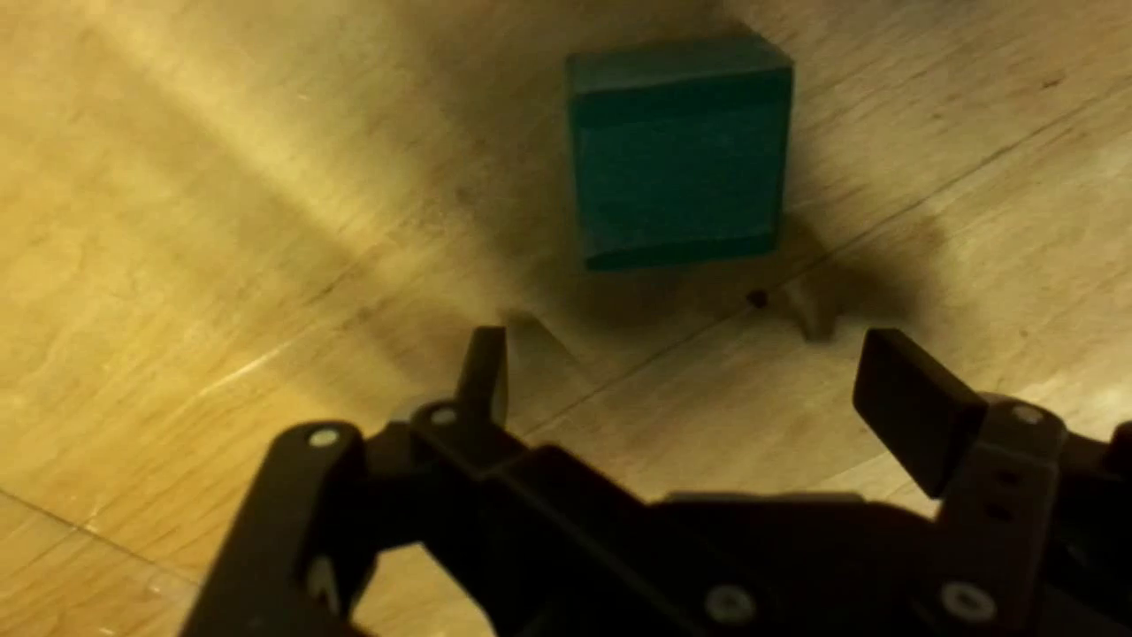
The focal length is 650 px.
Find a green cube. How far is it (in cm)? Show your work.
Position in the image: (682, 169)
Endpoints: (571, 159), (788, 139)
Size in the image = sqrt((788 - 571)^2 + (159 - 139)^2) = 218 px
True size ≈ 4.0 cm
Distance from the camera = focal length * true size / size in the image = 650 * 4.0 / 218 = 11.9 cm
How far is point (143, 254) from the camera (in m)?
0.163
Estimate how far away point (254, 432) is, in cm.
19.4
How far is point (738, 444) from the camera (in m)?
0.199
